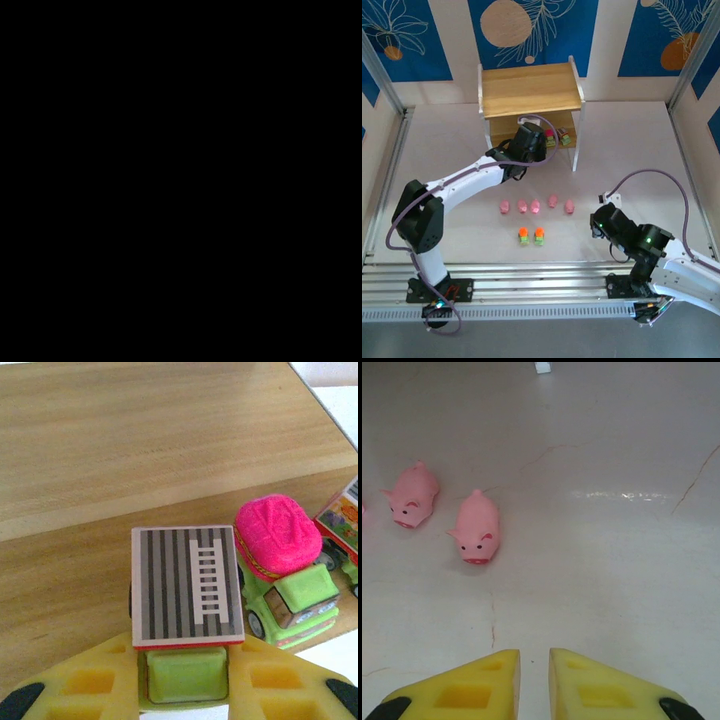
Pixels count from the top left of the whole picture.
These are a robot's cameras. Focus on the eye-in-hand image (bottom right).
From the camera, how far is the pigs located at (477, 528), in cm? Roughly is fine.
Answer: Looks like 21 cm.
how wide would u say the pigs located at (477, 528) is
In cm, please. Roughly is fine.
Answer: About 3 cm, judging by the image.
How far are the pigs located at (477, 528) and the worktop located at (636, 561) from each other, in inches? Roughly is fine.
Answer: They're about 4 in apart.
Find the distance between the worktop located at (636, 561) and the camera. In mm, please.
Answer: Approximately 205 mm.
